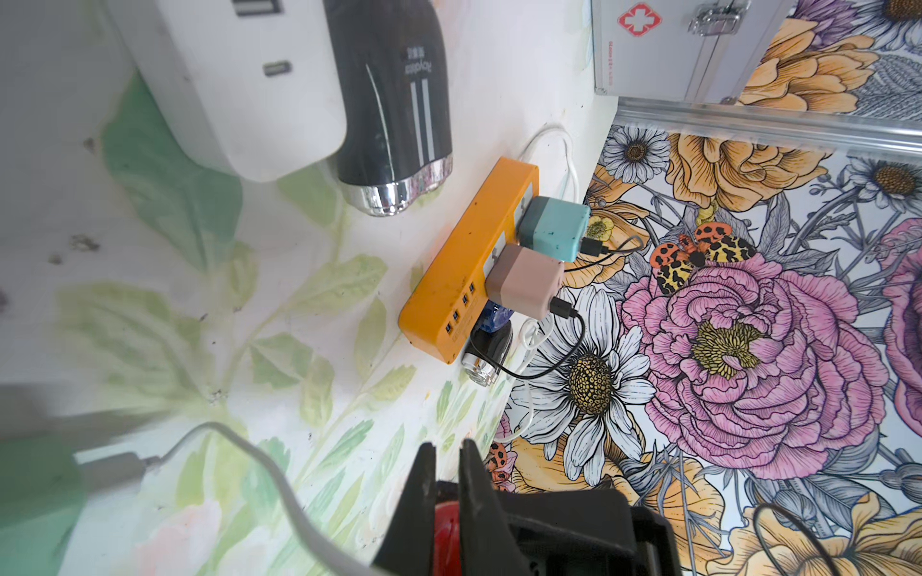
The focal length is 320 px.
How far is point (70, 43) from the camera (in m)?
0.070
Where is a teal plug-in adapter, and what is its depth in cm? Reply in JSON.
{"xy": [555, 221], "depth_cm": 25.3}
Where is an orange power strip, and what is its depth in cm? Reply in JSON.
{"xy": [446, 303], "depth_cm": 21.1}
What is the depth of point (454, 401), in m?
0.365
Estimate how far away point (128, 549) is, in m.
0.114
